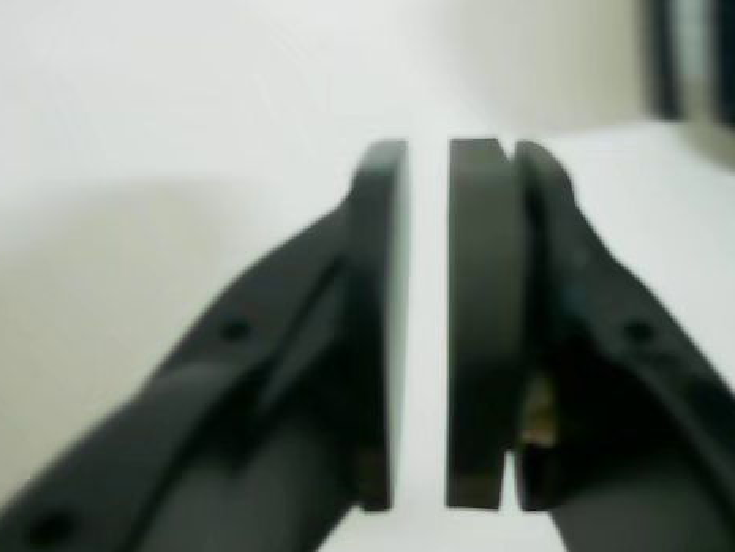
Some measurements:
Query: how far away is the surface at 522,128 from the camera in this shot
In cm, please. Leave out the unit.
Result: 16
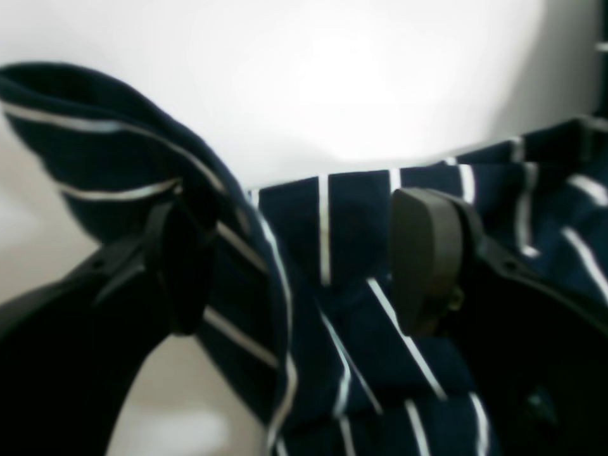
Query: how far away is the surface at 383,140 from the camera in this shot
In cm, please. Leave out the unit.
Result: 14
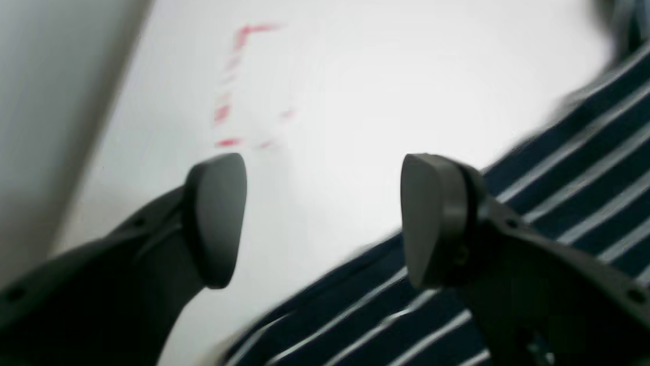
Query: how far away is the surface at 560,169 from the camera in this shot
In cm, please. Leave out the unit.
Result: 25
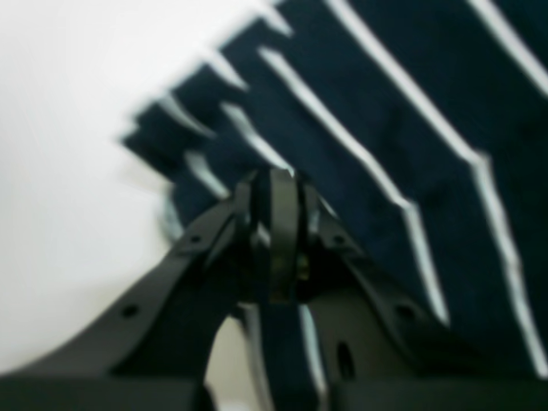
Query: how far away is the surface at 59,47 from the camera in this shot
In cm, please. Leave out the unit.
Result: 20
